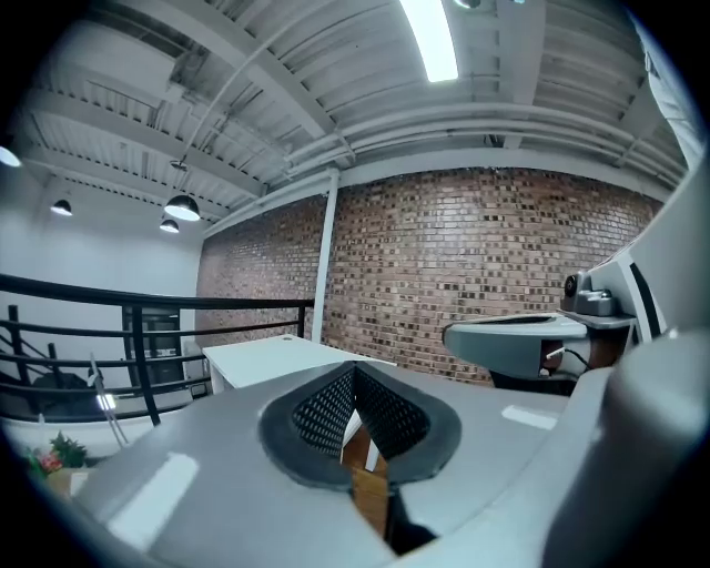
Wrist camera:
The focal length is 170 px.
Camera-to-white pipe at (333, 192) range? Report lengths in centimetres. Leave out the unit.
177.1
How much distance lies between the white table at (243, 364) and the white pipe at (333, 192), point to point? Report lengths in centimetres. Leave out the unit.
181.7
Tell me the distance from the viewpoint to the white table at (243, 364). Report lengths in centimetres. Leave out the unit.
60.9
